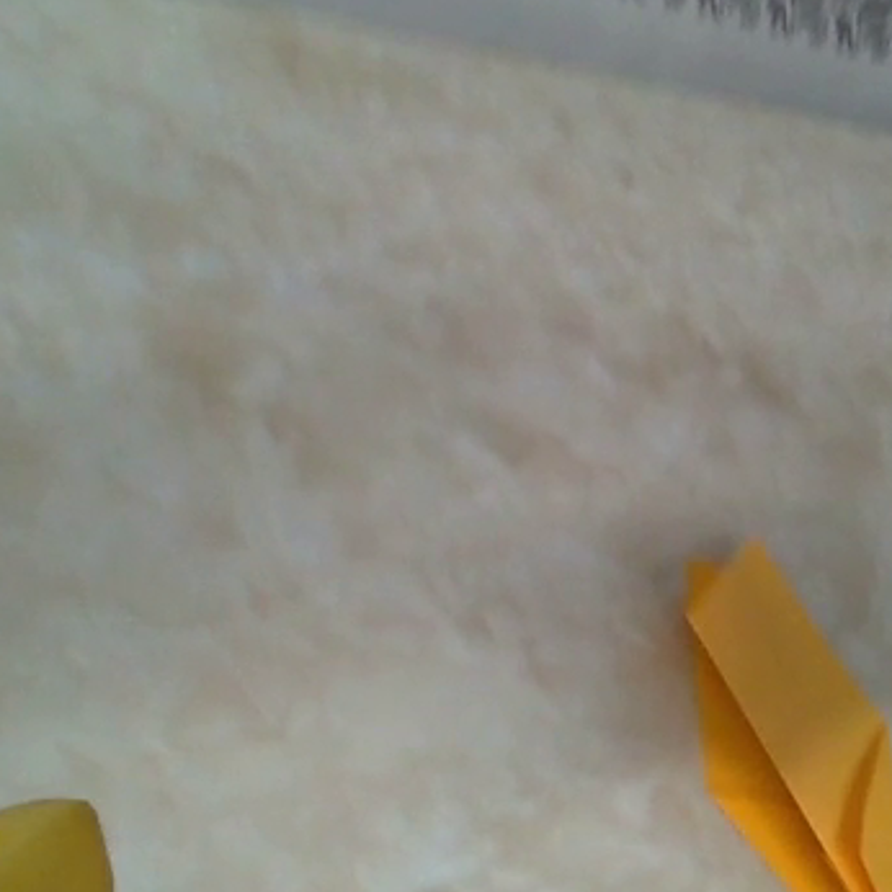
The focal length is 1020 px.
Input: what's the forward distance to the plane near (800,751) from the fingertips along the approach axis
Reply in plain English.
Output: Looking down the gripper's axis, the fingertips are behind the plane near (800,751) by 0.235 metres.
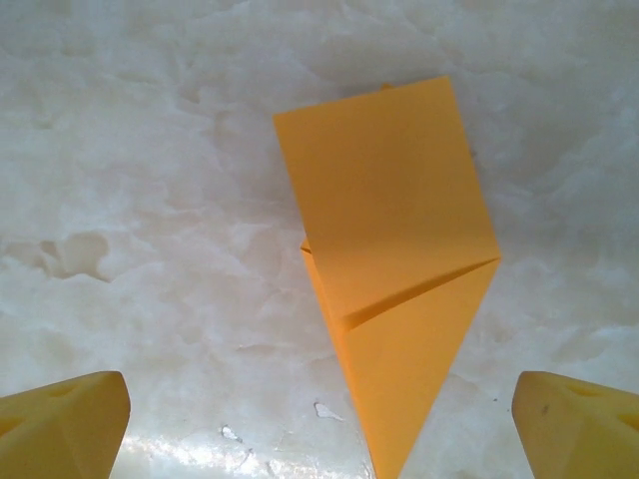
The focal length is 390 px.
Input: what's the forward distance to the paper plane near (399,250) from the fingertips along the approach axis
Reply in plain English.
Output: Looking down the gripper's axis, the fingertips are behind the paper plane near (399,250) by 0.101 metres.
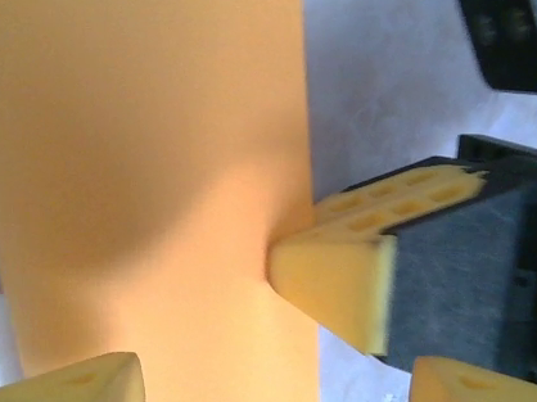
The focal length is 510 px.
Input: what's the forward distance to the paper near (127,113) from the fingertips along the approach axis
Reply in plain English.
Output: Looking down the gripper's axis, the fingertips are behind the paper near (127,113) by 0.050 metres.
